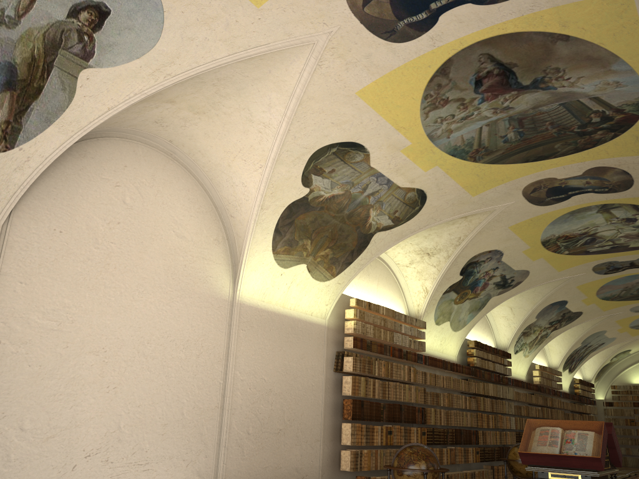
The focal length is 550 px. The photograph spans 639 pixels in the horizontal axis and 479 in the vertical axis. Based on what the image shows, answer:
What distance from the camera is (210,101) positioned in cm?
938

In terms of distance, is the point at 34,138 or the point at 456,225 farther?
the point at 456,225

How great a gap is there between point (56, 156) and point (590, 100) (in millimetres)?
8908

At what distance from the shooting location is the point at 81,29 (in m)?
7.17

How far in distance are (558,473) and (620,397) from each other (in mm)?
30618

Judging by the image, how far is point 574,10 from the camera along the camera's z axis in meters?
7.69

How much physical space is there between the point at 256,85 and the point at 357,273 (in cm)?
625

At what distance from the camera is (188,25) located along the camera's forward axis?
7641mm

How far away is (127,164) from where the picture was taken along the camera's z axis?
9.75m

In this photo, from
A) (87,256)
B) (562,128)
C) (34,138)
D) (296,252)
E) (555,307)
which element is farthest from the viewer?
(555,307)

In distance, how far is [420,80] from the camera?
9.47 meters

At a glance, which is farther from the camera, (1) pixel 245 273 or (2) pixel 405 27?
(1) pixel 245 273

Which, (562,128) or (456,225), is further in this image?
(456,225)

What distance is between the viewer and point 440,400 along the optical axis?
17.0 m

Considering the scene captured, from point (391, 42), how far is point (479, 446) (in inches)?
653

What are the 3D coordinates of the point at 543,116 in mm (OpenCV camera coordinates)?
(4271, -2545, 10534)

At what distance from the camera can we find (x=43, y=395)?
800 cm

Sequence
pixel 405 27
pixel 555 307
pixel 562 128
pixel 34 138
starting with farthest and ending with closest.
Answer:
pixel 555 307, pixel 562 128, pixel 405 27, pixel 34 138

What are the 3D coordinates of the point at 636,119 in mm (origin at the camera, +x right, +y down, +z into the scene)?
(5809, -2406, 10148)

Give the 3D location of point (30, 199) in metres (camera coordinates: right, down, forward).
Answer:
(-4.32, -0.77, 8.26)

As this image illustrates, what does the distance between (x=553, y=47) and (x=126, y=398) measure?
879 cm

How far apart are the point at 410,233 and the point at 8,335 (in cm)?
940

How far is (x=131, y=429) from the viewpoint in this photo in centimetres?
906
